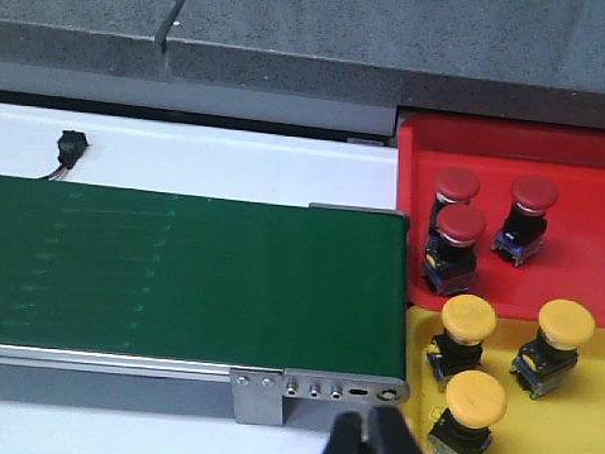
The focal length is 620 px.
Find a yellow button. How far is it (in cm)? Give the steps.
Position in the image: (476, 395)
Edge pixels: (446, 399), (505, 399)
Size in pixels = 505 - 446 = 59 px
Real size ≈ 3.6 cm
Distance = focal length * real size / size in pixels = 620 * 3.6 / 59 = 37.8 cm
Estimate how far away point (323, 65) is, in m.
0.574
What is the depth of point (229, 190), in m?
0.589
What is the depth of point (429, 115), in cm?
62.2
